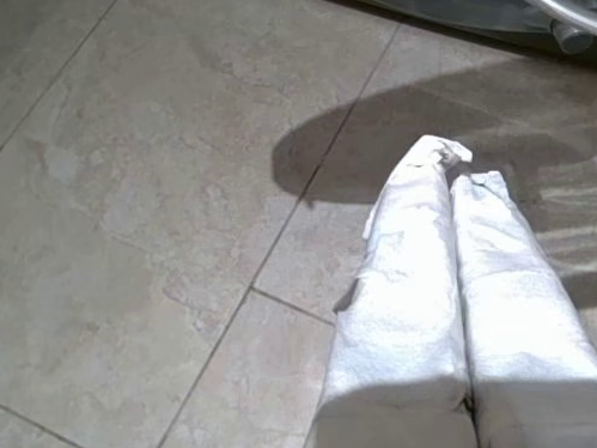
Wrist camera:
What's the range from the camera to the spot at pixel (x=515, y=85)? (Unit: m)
0.863
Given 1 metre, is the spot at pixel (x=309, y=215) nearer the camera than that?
Yes
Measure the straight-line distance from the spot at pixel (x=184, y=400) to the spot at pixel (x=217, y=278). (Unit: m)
0.127
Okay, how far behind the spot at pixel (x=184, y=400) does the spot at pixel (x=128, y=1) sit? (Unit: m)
0.239
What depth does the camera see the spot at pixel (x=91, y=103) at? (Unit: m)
0.927
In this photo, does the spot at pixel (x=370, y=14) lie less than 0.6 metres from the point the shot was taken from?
No
